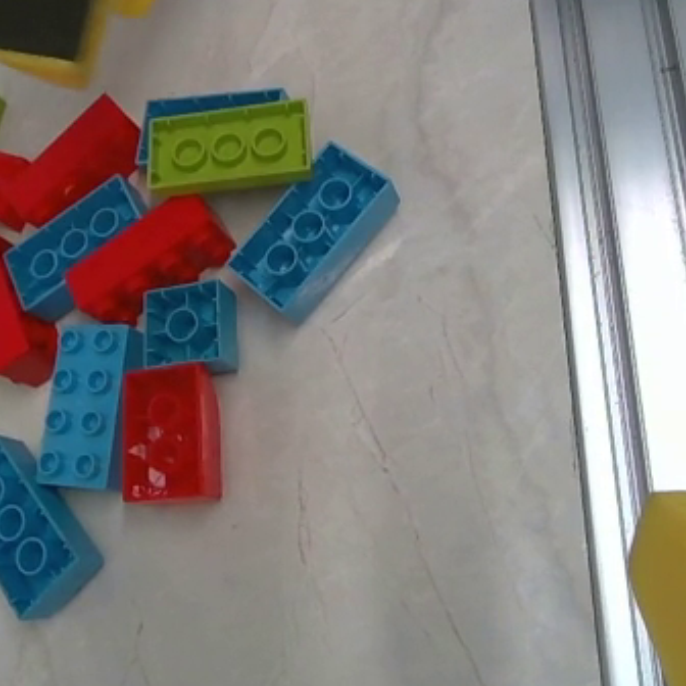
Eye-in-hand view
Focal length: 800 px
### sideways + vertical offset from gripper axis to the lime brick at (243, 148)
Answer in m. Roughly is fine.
It's 0.01m to the right and 0.03m down.

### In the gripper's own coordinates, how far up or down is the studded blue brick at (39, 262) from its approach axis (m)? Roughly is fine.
You'd move 0.09m down.

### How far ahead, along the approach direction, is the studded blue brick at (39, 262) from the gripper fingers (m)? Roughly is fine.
0.24m along the approach axis.

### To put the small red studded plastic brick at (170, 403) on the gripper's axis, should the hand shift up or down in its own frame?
Shift down.

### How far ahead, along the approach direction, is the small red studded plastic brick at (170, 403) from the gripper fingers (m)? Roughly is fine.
0.17m along the approach axis.

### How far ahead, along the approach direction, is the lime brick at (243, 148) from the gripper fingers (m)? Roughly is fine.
0.22m along the approach axis.

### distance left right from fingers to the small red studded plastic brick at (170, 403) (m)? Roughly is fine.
0.02m to the left or so.

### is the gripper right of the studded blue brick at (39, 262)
Yes.

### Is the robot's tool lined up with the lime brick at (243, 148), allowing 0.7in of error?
No.

